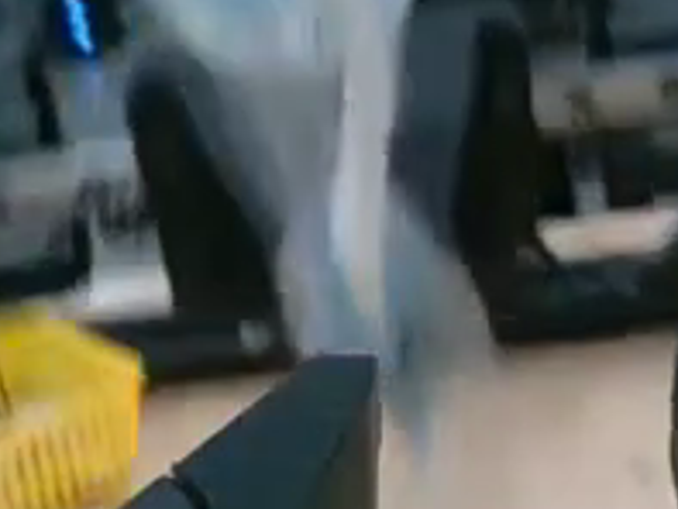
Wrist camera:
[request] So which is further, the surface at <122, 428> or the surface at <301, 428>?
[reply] surface at <122, 428>
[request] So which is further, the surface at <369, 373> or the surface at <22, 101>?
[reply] surface at <22, 101>
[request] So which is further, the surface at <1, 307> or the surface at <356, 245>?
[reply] surface at <1, 307>
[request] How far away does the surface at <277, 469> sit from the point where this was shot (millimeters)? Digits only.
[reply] 78
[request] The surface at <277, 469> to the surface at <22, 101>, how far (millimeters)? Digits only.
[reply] 170
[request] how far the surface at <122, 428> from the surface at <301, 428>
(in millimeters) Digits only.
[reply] 434
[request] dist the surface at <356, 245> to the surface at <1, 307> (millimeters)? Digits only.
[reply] 110
